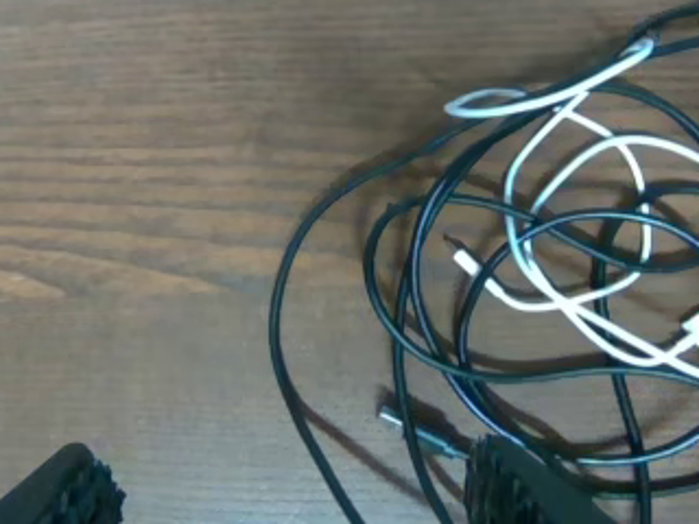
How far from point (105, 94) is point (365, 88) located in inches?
5.00

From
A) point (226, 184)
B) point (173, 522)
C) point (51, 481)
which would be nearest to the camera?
point (51, 481)

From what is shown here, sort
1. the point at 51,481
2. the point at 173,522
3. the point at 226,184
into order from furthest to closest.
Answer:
the point at 226,184 → the point at 173,522 → the point at 51,481

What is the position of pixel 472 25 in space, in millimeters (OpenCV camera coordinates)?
(58, -113, 339)

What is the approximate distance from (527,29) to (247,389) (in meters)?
0.211

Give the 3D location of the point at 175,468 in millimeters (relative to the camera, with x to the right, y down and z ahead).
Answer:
(-76, 90, 306)

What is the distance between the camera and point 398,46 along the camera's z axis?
33.8 centimetres

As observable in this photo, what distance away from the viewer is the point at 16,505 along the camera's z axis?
2.81 inches

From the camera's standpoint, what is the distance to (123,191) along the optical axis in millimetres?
327

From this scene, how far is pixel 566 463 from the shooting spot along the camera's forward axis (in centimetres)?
30.5

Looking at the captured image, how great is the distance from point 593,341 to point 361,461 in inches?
4.36

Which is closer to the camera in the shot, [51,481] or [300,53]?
[51,481]

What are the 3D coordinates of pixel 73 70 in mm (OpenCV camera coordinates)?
(-138, -95, 338)

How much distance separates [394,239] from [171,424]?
128mm

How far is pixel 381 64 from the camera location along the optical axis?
0.336 metres

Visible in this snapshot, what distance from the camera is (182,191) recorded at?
12.86 inches

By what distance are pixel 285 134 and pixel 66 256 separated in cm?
11.8

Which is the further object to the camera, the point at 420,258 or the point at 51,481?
the point at 420,258

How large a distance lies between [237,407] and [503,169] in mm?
159

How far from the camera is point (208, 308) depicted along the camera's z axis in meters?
0.318

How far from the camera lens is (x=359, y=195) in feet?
1.067

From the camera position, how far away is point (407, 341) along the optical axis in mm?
305

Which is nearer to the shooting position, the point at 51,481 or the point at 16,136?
the point at 51,481
